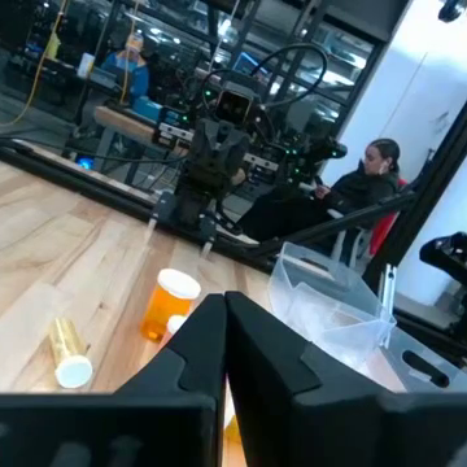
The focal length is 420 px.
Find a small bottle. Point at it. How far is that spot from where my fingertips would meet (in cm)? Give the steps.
Where the fingertips would meet: pixel (222, 311), depth ≈ 11.0 cm
Small bottle: pixel (177, 291), depth ≈ 41.7 cm
Ahead = object depth − fingertip depth = 41.7 − 11.0 = 30.7 cm
Right of the fingertips ≈ -1.6 cm
Down from the fingertips ≈ 3.4 cm
Total distance = √(ahead² + right² + down²) = √(30.7² + (-1.6)² + 3.4²) = 30.9 cm
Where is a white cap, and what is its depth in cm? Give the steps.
Pixel: (73, 371)
Opposite edges: (57, 380), (90, 364)
Size in pixels = √((90 − 57)² + (380 − 364)²) = 37 px
Physical size ≈ 2.7 cm
Depth = focal length × physical size / size in pixels = 420 × 2.7 / 37 = 30.6 cm
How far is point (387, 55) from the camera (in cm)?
435.3
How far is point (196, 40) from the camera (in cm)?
416.6
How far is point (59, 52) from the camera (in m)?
4.119
